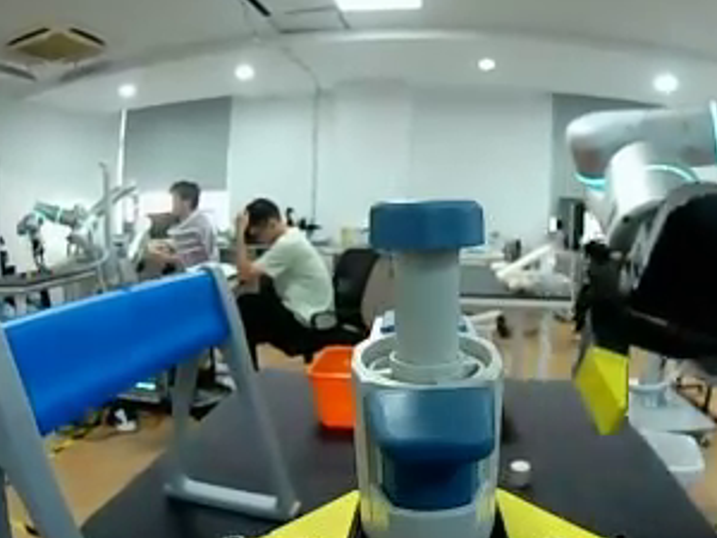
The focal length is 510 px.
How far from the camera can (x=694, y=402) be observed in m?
2.46

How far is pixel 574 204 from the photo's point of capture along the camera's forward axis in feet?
16.90

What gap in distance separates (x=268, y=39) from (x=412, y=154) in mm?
2175

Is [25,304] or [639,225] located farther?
[25,304]

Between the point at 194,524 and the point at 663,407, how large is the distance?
8.567ft

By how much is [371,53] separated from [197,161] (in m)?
2.73

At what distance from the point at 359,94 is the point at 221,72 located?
159.1 cm

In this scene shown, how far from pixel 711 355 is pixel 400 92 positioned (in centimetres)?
555.1

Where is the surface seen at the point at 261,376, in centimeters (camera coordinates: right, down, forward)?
(-19.5, 21.1, 98.4)

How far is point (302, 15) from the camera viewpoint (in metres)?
3.59

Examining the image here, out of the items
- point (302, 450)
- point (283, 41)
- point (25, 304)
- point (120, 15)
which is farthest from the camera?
point (283, 41)

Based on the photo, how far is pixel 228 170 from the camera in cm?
589.7

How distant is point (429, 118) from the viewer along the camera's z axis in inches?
213.42

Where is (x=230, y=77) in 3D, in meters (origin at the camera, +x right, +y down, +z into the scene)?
(-1.368, -1.996, 4.937)

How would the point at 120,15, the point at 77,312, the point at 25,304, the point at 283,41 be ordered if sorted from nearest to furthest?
the point at 77,312 < the point at 25,304 < the point at 120,15 < the point at 283,41

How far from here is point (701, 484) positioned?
1.66m

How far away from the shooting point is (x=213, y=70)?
15.187 ft

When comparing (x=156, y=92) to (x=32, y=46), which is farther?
(x=156, y=92)

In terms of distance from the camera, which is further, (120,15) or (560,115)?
(560,115)

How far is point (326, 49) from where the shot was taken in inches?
163.70

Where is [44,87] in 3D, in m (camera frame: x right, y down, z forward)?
(-3.248, -1.879, 4.224)

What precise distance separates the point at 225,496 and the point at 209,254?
2.66m

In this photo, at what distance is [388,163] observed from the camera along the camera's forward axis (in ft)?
18.13
